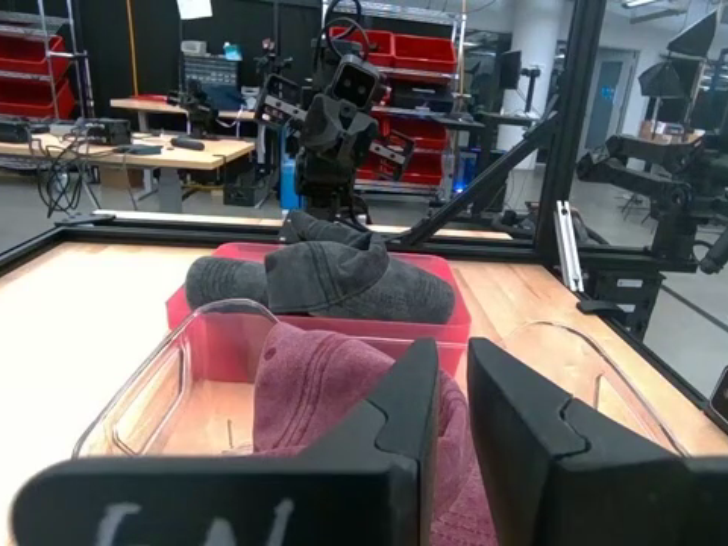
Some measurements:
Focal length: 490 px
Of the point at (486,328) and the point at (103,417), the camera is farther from the point at (486,328).
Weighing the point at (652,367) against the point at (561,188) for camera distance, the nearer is the point at (652,367).
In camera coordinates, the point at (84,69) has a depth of 3647 mm.
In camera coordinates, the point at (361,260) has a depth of 444 mm.
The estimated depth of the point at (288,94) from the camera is 569 mm.
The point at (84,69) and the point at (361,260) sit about 4018 mm from each other.
